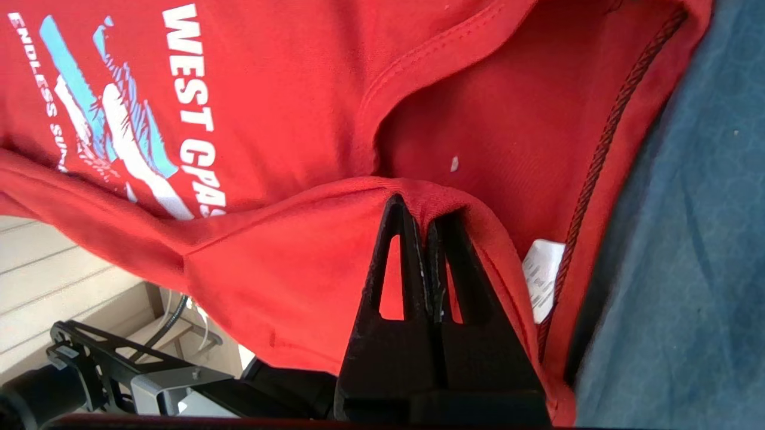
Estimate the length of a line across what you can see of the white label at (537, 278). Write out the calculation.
Actual span ≈ 2.7 cm
Edge pixels: (532, 308), (546, 240)
Apparent span = √((546 − 532)² + (308 − 240)²) = 69 px
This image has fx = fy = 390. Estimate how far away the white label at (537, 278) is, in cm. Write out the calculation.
Distance from the camera = focal length × actual span ÷ apparent span = 390 × 2.7 ÷ 69 = 15.3 cm
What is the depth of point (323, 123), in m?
0.171
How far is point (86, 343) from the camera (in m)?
0.568
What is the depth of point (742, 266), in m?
0.117
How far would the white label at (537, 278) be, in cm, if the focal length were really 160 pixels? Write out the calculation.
Distance from the camera = focal length × actual span ÷ apparent span = 160 × 2.7 ÷ 69 = 6.3 cm
